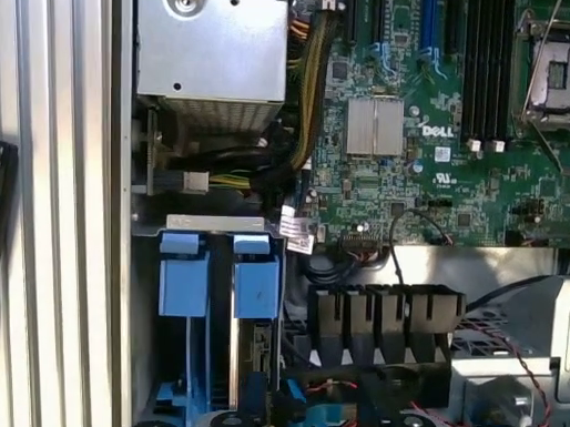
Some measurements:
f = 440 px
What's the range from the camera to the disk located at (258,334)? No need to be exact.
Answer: It's about 0.21 m away.
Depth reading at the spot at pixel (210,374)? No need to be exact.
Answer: Its depth is about 0.24 m.
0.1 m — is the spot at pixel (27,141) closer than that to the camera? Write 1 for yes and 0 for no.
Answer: 0
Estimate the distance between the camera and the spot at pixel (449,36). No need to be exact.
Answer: Approximately 0.34 m.
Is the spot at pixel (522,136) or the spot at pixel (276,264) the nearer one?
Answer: The spot at pixel (276,264) is the nearer one.
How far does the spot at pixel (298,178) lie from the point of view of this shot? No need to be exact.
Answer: The depth is 0.29 m.
